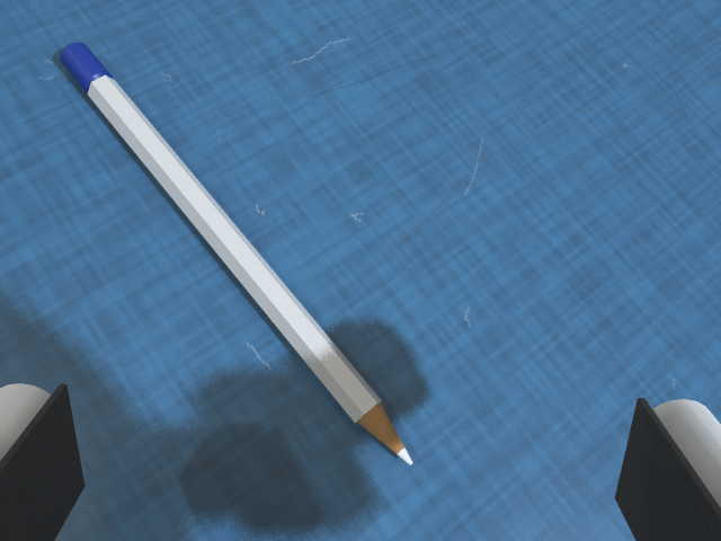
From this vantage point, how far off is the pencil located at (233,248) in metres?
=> 0.150 m
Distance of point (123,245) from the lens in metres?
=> 0.154 m
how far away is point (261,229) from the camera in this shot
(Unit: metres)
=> 0.161 m
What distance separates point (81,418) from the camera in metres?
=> 0.139 m
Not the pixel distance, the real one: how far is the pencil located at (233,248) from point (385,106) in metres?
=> 0.062 m
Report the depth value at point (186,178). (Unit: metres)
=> 0.155 m
